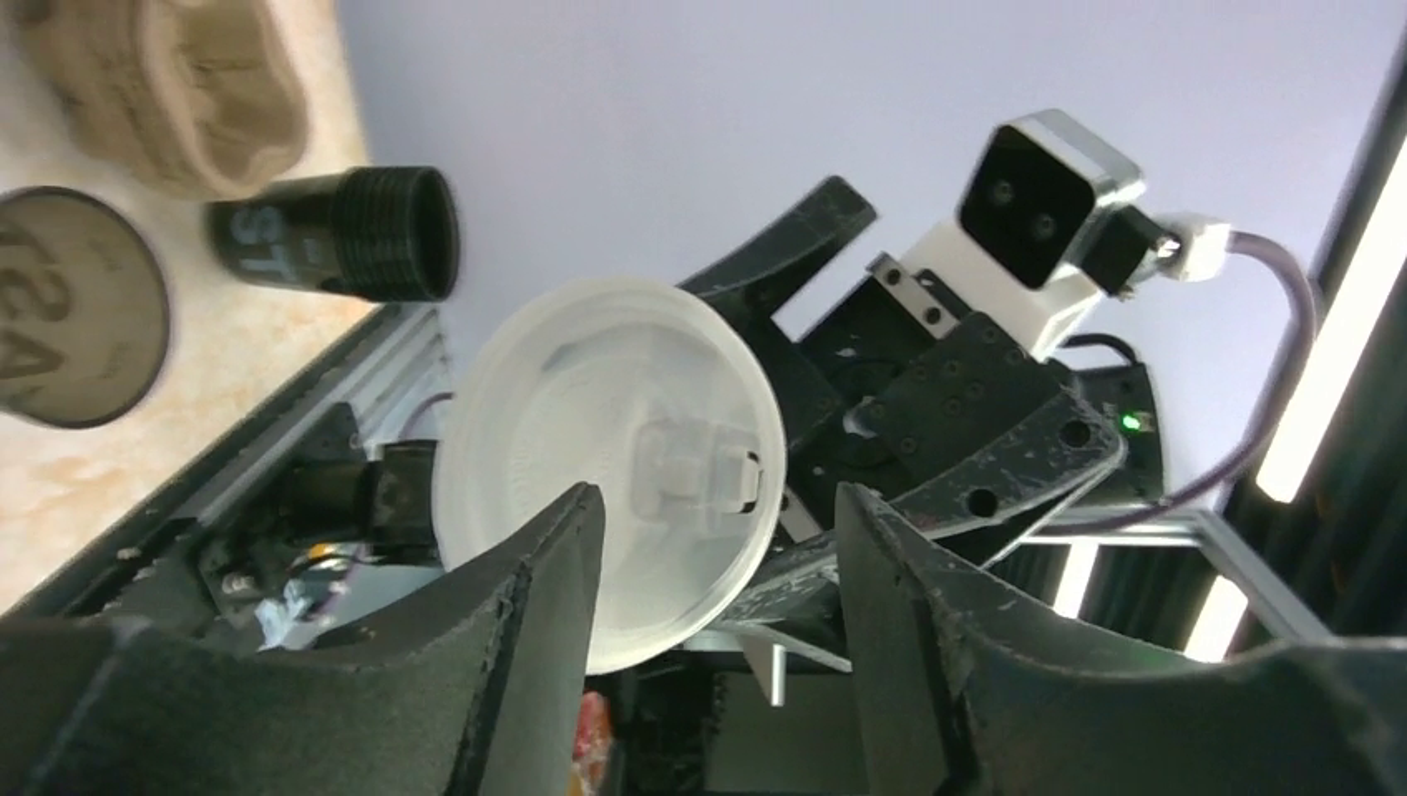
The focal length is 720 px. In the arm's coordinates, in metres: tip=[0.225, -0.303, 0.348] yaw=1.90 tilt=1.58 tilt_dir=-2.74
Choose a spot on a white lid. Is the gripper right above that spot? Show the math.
White lid: pixel (613, 397)
Spot straight below the gripper: (715, 491)
Gap right in the image ≈ 0.003 m
Gap up in the image ≈ 0.032 m
Image right, in the arm's axes = (cos(yaw), sin(yaw)) = (cos(1.90), sin(1.90)) = (-0.323, 0.946)
Image up, in the arm's axes = (-sin(yaw), cos(yaw)) = (-0.946, -0.323)
Move = gap right × image right + gap up × image up = 0.003 × (-0.323, 0.946) + 0.032 × (-0.946, -0.323) = (-0.031, -0.007) m
Target = tip + move = (0.225, -0.303) + (-0.031, -0.007) = (0.194, -0.310) m
Length of the move = √((-0.031)² + (-0.007)²) = 0.032 m
Lined up (within 0.02 m)? 0.032 ≥ 0.02, so no
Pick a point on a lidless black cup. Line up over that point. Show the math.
Lidless black cup: pixel (349, 232)
Spot straight below the gripper: (715, 491)
Gap right in the image ≈ 0.105 m (measured in the arm's xy plane; from this camera angle, the point appears left of the landing spot)
Gap up in the image ≈ 0.286 m
Image right, in the arm's axes = (cos(yaw), sin(yaw)) = (cos(1.90), sin(1.90)) = (-0.323, 0.946)
Image up, in the arm's axes = (-sin(yaw), cos(yaw)) = (-0.946, -0.323)
Move = gap right × image right + gap up × image up = 0.105 × (-0.323, 0.946) + 0.286 × (-0.946, -0.323) = (-0.304, 0.007) m
Target = tip + move = (0.225, -0.303) + (-0.304, 0.007) = (-0.079, -0.296) m
Length of the move = √((-0.304)² + 0.007²) = 0.304 m
Lined up before moving (within 0.02 m)? 0.304 ≥ 0.02, so no
